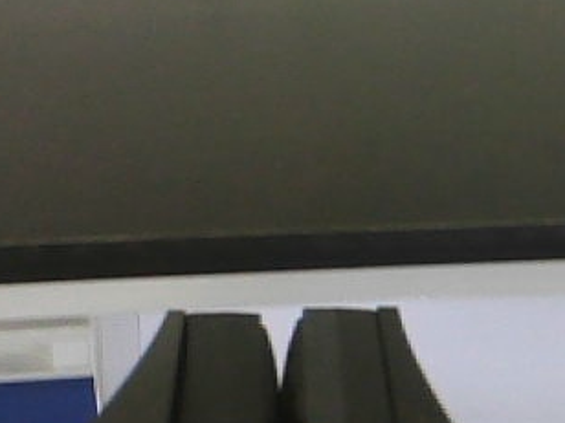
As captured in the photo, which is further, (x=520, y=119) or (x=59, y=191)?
(x=520, y=119)

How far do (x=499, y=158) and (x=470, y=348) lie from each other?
0.538m

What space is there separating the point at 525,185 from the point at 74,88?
0.280 meters

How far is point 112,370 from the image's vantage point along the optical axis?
0.532m

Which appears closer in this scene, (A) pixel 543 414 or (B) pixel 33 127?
(B) pixel 33 127

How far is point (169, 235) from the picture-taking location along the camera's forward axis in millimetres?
427

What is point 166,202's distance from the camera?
1.486 feet

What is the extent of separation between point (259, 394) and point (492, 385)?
3.203 ft

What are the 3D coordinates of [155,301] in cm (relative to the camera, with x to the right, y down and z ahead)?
(-6.3, 4.4, 45.1)

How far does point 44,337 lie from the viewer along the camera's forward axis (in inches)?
19.42

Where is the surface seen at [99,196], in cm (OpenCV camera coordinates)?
(-9.2, -0.7, 45.5)

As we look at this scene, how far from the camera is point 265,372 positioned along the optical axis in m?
0.111

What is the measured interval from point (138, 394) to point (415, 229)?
34.6 cm

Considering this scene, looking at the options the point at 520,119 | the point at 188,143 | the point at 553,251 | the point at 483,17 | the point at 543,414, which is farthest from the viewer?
the point at 543,414

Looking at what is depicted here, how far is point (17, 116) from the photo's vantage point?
0.529m

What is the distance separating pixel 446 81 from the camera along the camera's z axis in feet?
1.939

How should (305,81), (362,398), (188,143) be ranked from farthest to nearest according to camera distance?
(305,81), (188,143), (362,398)

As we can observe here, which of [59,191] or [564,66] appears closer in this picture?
[59,191]

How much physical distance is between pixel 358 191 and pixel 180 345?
356 millimetres

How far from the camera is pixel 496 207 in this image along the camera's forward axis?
456mm

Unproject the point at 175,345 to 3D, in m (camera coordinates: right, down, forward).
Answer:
(-0.014, 0.017, 0.115)

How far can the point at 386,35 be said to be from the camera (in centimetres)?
66.2
